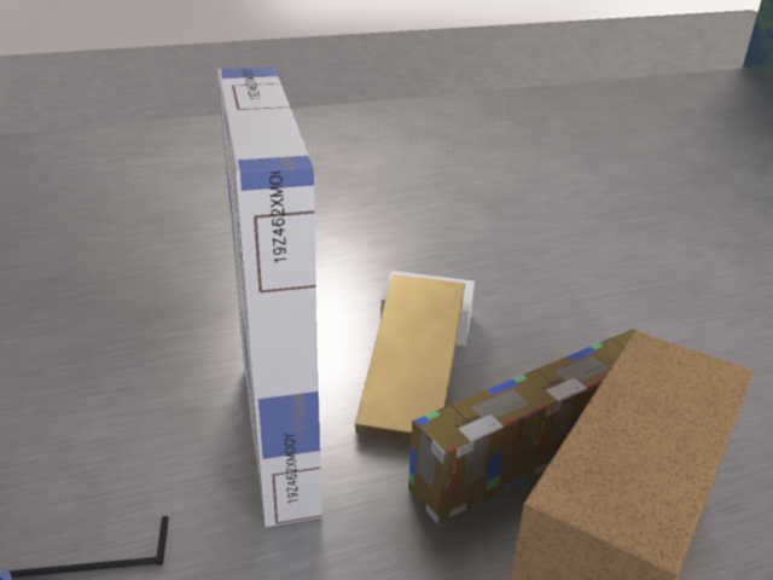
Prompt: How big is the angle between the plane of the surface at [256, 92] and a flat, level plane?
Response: 0 degrees

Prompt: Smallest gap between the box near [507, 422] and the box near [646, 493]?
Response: 0.8cm

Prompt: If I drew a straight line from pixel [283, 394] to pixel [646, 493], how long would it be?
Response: 17.0cm

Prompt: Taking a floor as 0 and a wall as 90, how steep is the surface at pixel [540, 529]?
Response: 90 degrees

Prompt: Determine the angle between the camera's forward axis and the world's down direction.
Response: 58 degrees

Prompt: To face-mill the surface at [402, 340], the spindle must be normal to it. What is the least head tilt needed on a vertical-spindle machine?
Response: 16 degrees

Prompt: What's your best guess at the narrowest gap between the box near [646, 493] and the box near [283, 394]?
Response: 11.4cm

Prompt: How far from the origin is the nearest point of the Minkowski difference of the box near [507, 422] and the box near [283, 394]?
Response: 5.2cm

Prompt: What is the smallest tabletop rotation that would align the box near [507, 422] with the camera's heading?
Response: 57 degrees

